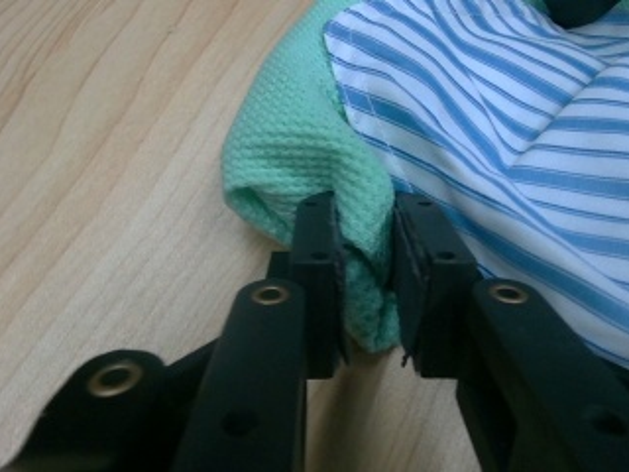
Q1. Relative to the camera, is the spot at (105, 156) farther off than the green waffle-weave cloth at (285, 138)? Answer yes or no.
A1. Yes

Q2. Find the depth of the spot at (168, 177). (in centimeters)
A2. 12.3 cm

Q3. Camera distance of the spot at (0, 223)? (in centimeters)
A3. 11.6 cm

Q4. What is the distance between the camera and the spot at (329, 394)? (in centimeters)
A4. 9.9 cm

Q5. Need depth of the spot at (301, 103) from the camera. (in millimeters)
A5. 103 mm

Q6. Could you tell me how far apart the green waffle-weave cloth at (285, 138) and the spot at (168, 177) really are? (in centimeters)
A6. 4.2 cm

